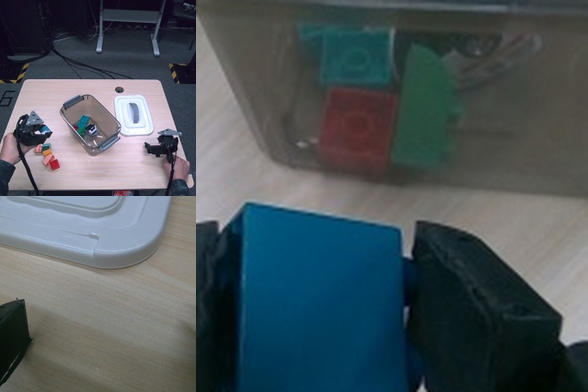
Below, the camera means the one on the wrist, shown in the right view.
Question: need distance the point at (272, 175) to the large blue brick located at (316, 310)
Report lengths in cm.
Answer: 18.7 cm

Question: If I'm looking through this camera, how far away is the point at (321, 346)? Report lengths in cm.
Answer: The depth is 9.3 cm.

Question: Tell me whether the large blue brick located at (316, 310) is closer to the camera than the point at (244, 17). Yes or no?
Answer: yes

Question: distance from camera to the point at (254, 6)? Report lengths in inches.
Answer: That's 6.1 in.

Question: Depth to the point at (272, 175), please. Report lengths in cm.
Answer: 27.3 cm.

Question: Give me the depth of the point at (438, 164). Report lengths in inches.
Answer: 9.9 in from the camera.

